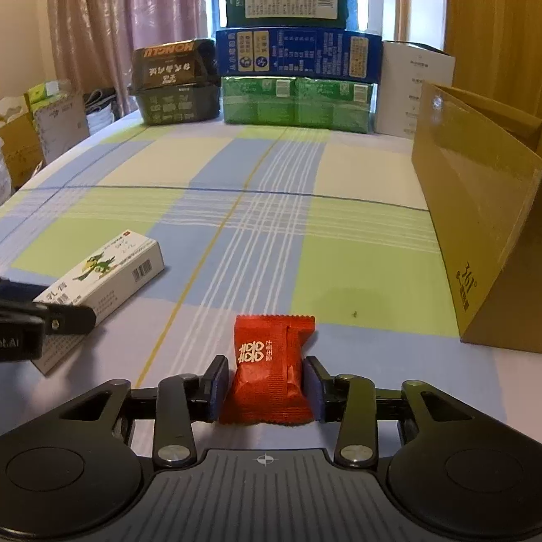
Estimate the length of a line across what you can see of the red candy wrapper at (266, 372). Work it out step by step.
Actual span ≈ 5.2 cm
Edge pixels: (266, 423), (268, 315)
Span in the image = √((268 − 266)² + (423 − 315)²) = 108 px
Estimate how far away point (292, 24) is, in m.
0.371
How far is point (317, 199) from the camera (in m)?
0.315
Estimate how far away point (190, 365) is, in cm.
17.7
